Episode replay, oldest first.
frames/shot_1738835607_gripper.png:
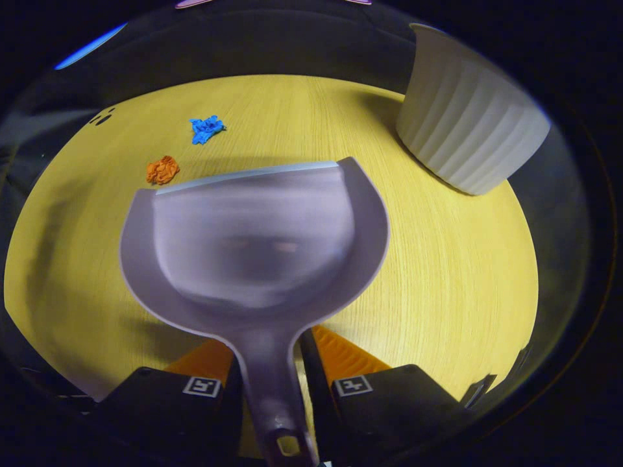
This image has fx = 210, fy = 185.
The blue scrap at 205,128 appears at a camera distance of 7.7 in.
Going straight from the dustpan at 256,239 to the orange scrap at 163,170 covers 5.2 in.
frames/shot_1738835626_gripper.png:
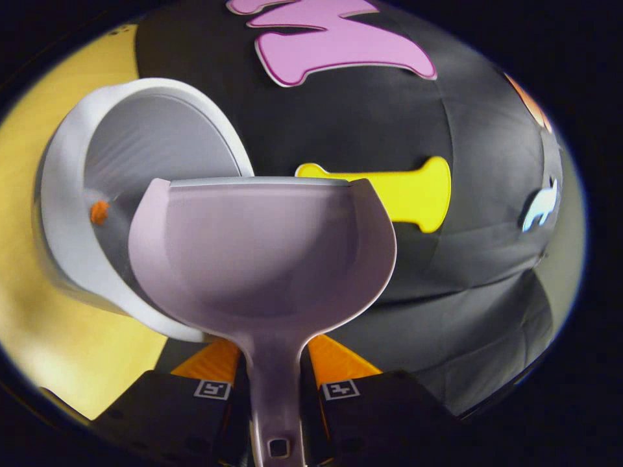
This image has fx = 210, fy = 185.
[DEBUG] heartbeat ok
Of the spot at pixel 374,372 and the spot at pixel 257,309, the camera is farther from the spot at pixel 257,309.
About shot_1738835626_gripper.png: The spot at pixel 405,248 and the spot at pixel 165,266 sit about 19.4 in from each other.
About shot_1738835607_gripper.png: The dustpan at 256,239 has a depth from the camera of 6.0 in.
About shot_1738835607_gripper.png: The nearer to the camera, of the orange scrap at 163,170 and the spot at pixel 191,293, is the spot at pixel 191,293.
